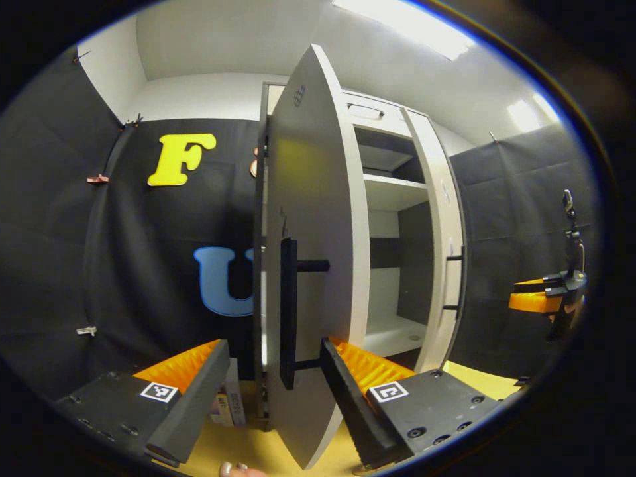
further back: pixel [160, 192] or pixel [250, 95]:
pixel [250, 95]
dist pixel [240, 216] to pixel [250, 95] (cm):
102.0
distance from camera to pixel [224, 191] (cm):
76.7
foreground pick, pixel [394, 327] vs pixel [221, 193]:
pixel [394, 327]
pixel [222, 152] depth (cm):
78.7
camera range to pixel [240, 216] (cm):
78.3
